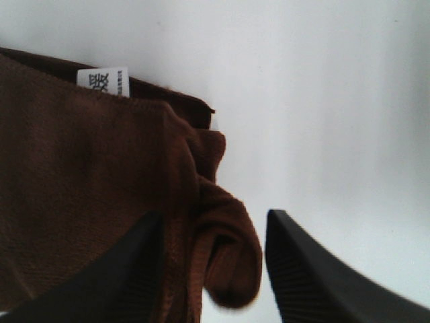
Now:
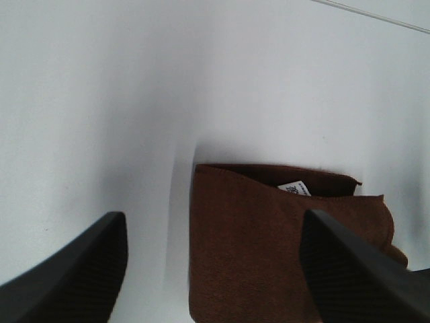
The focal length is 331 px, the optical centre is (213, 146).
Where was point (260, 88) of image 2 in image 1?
out of view
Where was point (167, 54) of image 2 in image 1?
out of view
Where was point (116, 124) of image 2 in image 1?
out of view
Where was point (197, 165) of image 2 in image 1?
out of view
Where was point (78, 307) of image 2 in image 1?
on the gripper
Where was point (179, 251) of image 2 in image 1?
out of view
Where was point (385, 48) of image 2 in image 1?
out of view
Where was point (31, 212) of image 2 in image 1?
out of view
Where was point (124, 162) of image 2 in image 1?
out of view
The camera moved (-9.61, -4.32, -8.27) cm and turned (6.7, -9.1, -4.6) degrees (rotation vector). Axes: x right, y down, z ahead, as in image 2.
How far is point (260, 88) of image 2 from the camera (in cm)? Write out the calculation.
Match in image 1: out of view, so can't triangulate
Estimated depth ≈ 29.0 cm
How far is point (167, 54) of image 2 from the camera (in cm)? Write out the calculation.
Match in image 1: out of view, so can't triangulate
Estimated depth ≈ 26.6 cm
